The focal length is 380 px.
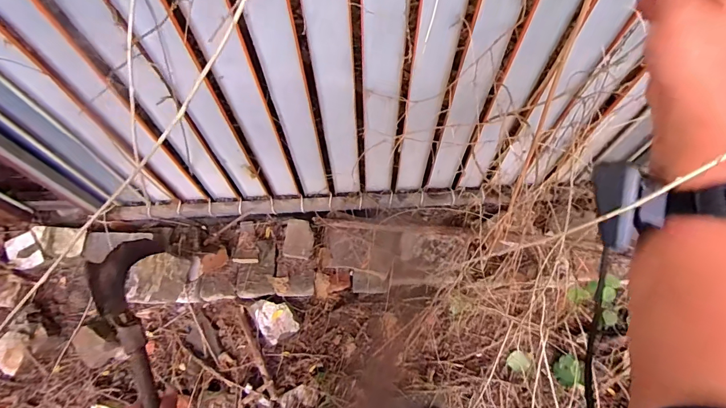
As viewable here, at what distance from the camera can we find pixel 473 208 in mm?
1276

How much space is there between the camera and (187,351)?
49.84 inches

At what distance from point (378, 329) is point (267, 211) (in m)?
0.54

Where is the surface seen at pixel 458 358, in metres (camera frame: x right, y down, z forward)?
(0.317, 0.512, 1.275)

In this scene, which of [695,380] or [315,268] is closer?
[695,380]

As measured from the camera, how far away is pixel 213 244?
133.2cm

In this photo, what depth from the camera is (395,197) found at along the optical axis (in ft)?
4.29

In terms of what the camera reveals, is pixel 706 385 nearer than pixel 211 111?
Yes

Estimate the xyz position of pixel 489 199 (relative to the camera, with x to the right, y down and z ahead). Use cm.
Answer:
(41.7, -1.6, 126.8)

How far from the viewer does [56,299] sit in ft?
4.45

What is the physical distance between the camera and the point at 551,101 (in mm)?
1175

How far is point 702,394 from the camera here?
26.8cm

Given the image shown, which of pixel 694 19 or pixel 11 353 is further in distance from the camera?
pixel 11 353

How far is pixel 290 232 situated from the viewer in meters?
1.26

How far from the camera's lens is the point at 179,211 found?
4.291 ft

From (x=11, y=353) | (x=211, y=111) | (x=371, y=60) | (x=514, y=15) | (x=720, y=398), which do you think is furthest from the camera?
(x=11, y=353)

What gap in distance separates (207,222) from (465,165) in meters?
0.90

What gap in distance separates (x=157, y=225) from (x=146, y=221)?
0.117 feet

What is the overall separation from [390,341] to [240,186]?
697mm

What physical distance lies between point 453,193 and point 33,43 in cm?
111.3

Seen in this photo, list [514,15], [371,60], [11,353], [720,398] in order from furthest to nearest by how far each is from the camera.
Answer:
1. [11,353]
2. [371,60]
3. [514,15]
4. [720,398]

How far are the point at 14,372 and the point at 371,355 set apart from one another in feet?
3.81

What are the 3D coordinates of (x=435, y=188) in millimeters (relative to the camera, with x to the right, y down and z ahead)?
(239, -52, 1271)
